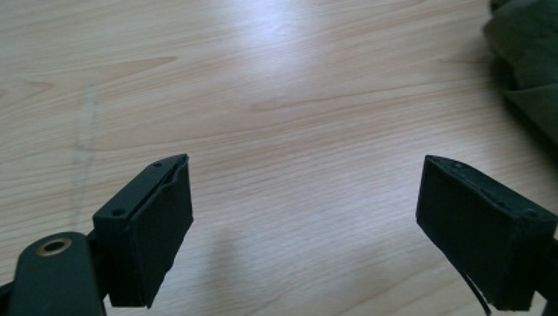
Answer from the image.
- Who's closer to the camera, the cloth at 536,73 or the spot at 428,176? Return JSON.
- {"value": "spot at 428,176"}
- Who's closer to the camera, the spot at 155,188 or the spot at 69,144? Return JSON.
- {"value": "spot at 155,188"}
- Who's closer to the camera, the spot at 183,275 or the spot at 324,84? Return JSON.
- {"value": "spot at 183,275"}
- Tell me how far into the scene the spot at 162,143 sits, measured from the camera. I need it in centimeters. Return JSON.
- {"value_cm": 15}
- Give me the range from the camera to the spot at 162,77. I need it in centimeters. Return JSON.
- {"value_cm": 17}
